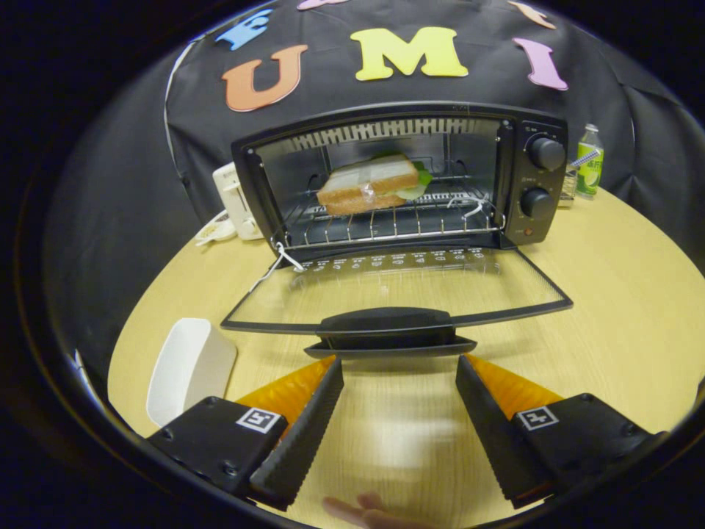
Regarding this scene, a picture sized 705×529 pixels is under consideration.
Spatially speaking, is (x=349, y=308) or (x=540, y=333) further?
(x=349, y=308)

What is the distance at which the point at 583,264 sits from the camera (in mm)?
188

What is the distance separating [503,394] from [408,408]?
7.8cm

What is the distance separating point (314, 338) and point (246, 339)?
7.8cm

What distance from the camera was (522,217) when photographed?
191 mm

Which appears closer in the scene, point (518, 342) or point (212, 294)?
point (518, 342)

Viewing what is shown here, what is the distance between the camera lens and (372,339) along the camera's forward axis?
0.14m

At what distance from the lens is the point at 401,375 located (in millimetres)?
158

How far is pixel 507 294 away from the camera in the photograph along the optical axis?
19.6 centimetres

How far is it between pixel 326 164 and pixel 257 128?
0.47m

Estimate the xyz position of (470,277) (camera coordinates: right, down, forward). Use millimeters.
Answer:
(122, 15, 230)

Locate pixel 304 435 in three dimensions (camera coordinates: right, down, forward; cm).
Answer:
(-2.5, 7.8, 7.3)

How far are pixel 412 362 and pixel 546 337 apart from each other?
0.398ft

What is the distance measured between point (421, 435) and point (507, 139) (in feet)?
0.87

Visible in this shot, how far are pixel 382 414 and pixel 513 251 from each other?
24.4cm

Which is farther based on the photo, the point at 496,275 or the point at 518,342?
the point at 496,275

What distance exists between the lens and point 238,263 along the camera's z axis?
14.31 inches

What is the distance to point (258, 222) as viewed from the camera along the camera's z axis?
0.821ft

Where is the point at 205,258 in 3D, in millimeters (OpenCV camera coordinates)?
(-297, -17, 416)

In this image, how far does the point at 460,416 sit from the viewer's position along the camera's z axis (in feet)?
0.38

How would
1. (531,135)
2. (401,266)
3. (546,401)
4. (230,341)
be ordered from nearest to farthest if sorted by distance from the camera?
(546,401), (531,135), (230,341), (401,266)

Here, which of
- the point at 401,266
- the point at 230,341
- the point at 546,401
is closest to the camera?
the point at 546,401

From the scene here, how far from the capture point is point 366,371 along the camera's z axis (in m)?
0.17
